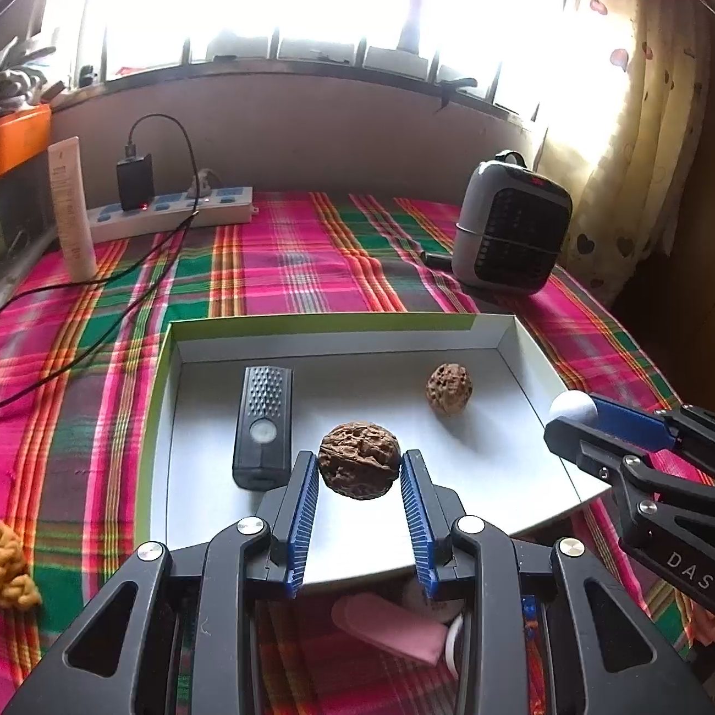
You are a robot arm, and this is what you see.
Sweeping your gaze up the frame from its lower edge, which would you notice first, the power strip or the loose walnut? the loose walnut
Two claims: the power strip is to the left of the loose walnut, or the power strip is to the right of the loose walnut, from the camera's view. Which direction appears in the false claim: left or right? right
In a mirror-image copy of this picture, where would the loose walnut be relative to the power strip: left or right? left
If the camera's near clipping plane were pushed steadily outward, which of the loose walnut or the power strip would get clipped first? the loose walnut
